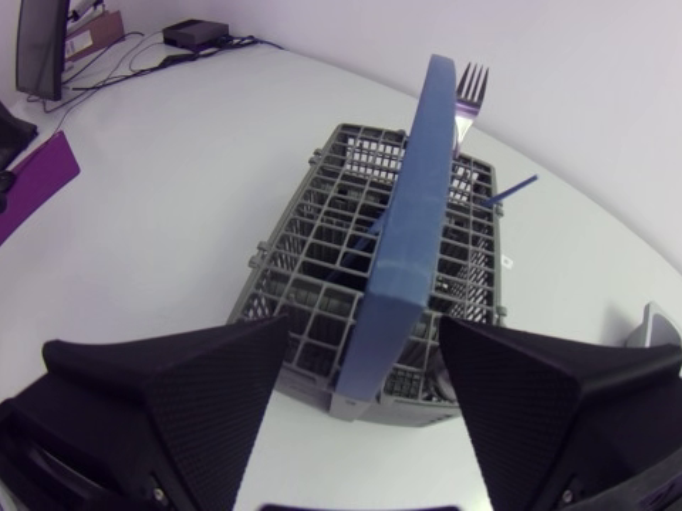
Query: Of point (256, 449) and point (532, 410), which has the smaller depth?
Result: Point (532, 410).
Query: For this image, determine the depth of the cutlery basket seen at (310, 256).
Result: Around 8.3 in.
Query: Who's farther from the camera here, point (174, 60) or point (462, 66)?
Result: Point (174, 60).
Query: Point (444, 491) and point (394, 14): which is further from the camera?
Result: Point (394, 14).
Query: Camera distance of point (492, 260)?
Result: Around 7.9 in.
